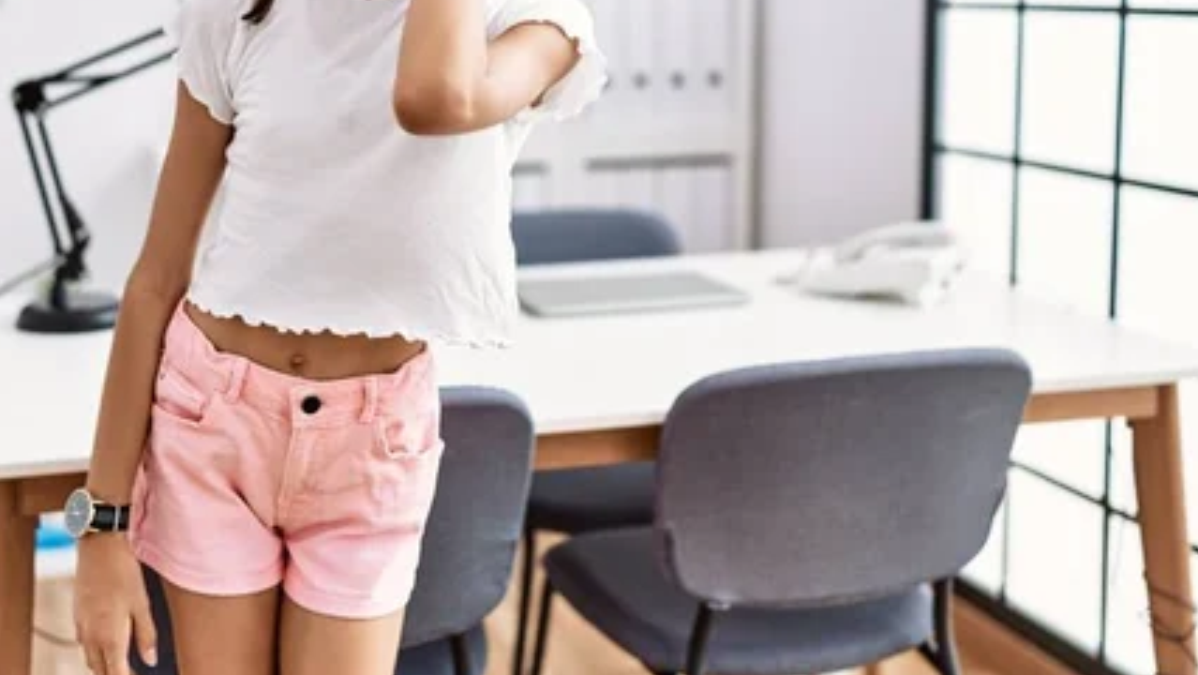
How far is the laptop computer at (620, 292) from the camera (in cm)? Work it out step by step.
Edges: (518, 302), (740, 289)
Physical size across the line of sight ≈ 33.5 cm
Size in the image = √((740 - 518)² + (302 - 289)²) = 222 px
Focal length ≈ 1640 px
Depth = focal length · physical size / size in the image = 1640 · 33.5 / 222 = 247.5 cm
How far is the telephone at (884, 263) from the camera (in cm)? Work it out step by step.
Edges: (785, 275), (958, 274)
Physical size across the line of sight ≈ 26.0 cm
Size in the image = √((958 - 785)² + (275 - 274)²) = 173 px
Depth = focal length · physical size / size in the image = 1640 · 26.0 / 173 = 246.5 cm
